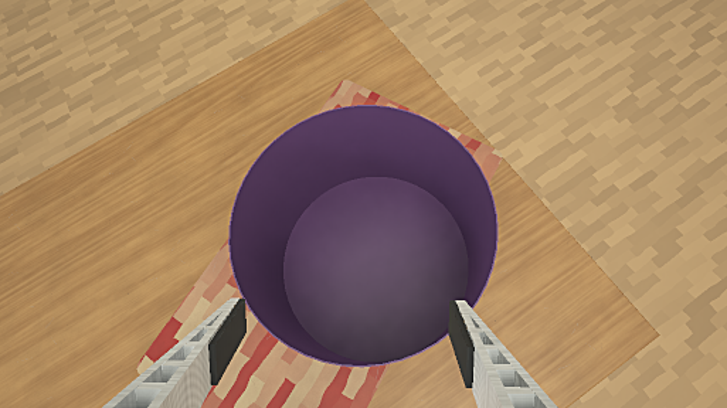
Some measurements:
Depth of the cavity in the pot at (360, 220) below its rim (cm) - 18.2 centimetres
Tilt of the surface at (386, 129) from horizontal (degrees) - 89 deg
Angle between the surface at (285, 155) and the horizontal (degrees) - 89 deg
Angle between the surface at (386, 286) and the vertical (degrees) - 90 deg
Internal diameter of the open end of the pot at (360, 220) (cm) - 24.2 centimetres
